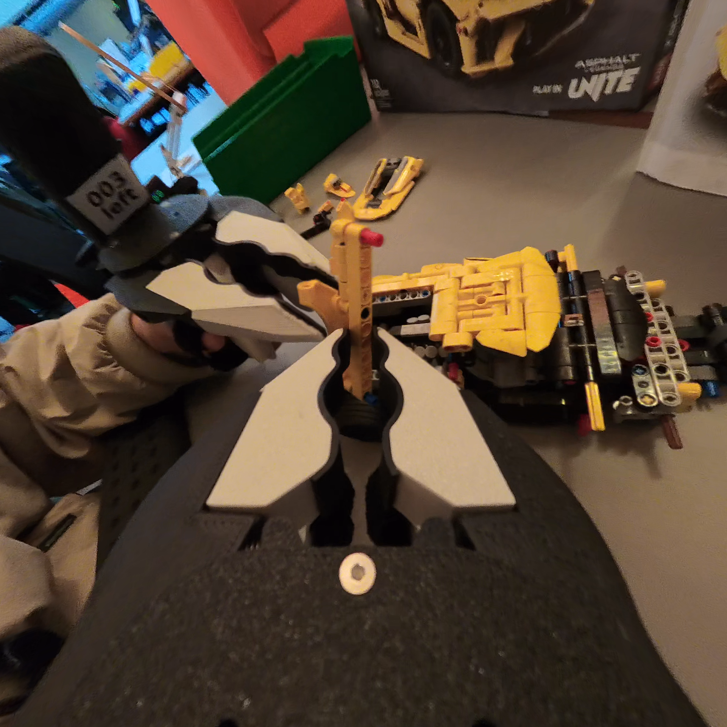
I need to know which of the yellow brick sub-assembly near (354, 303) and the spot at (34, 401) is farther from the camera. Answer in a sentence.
I'd go with the spot at (34, 401).
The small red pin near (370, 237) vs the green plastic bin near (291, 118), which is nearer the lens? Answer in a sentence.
The small red pin is in front.
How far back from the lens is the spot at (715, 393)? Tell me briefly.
Roughly 15.2 centimetres from the viewpoint.
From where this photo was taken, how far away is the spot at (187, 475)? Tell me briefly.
Estimated at 7.0 centimetres.
